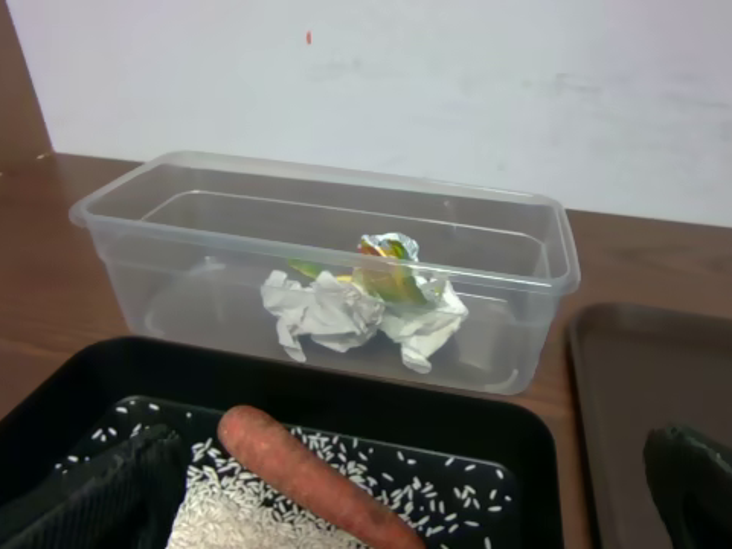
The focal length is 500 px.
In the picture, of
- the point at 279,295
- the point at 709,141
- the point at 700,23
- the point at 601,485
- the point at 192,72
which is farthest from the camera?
the point at 192,72

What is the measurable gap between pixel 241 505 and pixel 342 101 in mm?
451

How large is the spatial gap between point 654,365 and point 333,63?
444 mm

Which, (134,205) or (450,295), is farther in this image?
(134,205)

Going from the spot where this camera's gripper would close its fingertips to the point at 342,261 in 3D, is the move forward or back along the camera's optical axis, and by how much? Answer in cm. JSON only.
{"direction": "forward", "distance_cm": 19.3}

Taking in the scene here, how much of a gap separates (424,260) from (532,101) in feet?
0.821

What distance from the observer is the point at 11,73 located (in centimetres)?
63.4

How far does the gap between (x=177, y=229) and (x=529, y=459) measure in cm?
24.1

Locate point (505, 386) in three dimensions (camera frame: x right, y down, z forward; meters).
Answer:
(0.096, 0.076, 0.330)

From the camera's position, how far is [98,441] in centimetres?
29.4

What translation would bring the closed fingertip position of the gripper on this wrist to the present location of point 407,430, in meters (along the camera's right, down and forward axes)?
(0.017, 0.057, 0.192)

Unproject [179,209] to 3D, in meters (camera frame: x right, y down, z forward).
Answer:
(-0.152, -0.053, 0.423)

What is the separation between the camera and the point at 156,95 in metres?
0.621

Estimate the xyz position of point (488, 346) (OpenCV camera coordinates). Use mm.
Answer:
(79, 47, 313)

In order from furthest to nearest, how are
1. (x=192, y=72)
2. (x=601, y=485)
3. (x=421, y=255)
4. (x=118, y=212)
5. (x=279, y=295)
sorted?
(x=192, y=72) > (x=421, y=255) > (x=118, y=212) > (x=279, y=295) > (x=601, y=485)

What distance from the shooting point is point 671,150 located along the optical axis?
52.3cm

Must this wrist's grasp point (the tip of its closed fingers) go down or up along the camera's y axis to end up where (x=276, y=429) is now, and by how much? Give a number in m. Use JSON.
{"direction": "down", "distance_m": 0.048}

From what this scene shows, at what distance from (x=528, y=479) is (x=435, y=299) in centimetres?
11.3

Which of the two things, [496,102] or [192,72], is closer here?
[496,102]

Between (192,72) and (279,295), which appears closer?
(279,295)

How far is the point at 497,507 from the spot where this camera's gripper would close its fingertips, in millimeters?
196

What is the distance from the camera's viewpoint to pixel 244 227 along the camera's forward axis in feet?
1.445

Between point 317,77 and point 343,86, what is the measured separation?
0.031 metres

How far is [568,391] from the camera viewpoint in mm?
332

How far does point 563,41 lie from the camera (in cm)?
49.4

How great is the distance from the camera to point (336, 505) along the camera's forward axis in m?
0.240

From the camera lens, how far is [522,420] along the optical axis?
0.856 ft
